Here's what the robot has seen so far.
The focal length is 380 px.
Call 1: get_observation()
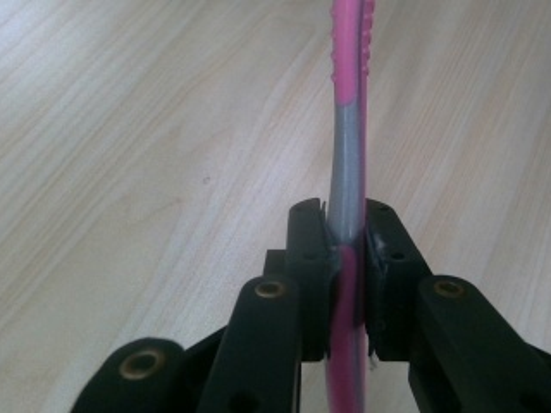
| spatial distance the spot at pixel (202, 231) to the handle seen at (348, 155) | 10.5 centimeters |
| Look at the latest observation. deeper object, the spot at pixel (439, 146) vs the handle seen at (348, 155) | The spot at pixel (439, 146) |
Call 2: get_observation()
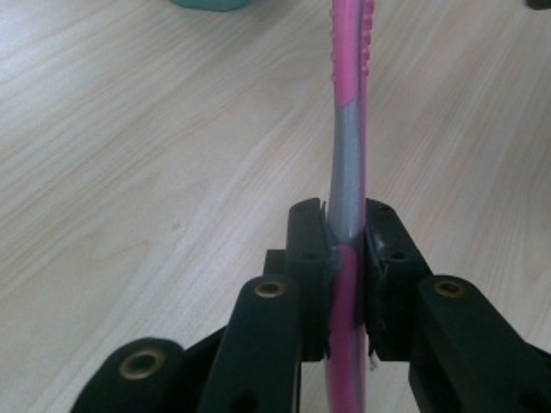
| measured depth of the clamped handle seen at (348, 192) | 7.6 centimeters |
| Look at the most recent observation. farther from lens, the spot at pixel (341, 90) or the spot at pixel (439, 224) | The spot at pixel (439, 224) |
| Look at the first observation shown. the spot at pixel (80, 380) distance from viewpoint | 15.0 centimeters |
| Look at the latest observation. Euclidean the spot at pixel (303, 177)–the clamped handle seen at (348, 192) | 12.6 centimeters |
